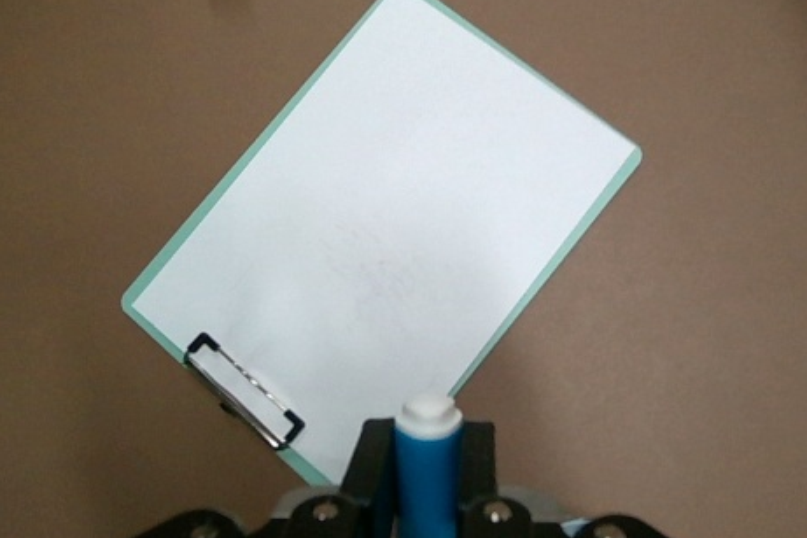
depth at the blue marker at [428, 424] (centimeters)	14.9
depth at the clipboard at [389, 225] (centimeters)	46.3
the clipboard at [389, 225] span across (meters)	0.305
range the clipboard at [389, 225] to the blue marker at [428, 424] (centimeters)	32.0
